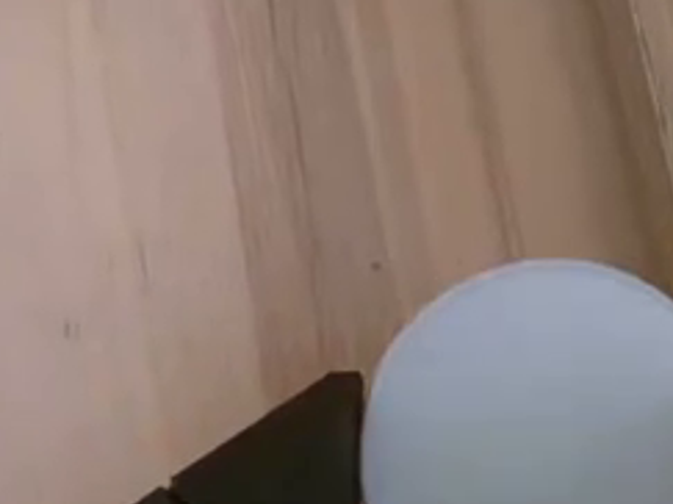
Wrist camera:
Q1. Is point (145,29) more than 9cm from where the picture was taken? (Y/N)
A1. Y.

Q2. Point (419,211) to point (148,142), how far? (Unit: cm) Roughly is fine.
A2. My estimate is 5cm.

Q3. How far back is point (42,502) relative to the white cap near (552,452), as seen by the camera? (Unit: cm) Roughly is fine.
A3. Roughly 7cm.

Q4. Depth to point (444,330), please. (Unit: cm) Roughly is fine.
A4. That's 10cm.

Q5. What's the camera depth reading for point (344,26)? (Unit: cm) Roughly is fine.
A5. About 18cm.

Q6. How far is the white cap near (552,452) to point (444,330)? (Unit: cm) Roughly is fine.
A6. Best guess: 2cm.

